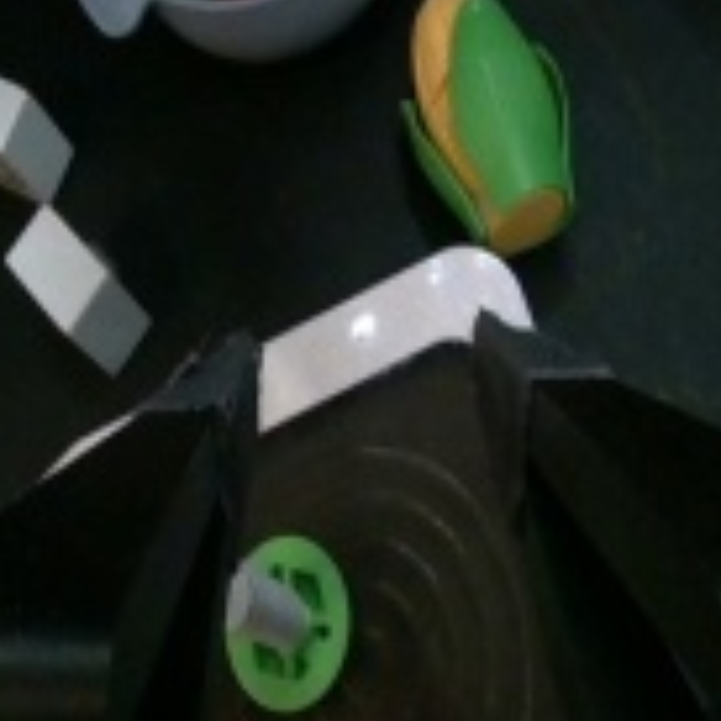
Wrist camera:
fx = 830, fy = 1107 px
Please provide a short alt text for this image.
A robot gripper is positioned above a dark surface holding a toy corn cob, white blocks and other small objects.

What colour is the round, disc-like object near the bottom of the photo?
Bright green

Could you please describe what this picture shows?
The picture shows two dark gripper fingers over a dark surface, with a long white object between their tips, a green disc with a pale peg below, a toy corn cob at the upper right, white blocks at the left and part of a pale rounded object at the top.

Report the point-to-point distance between the corn cob at (492,102) and point (707,602).
19.9 centimeters

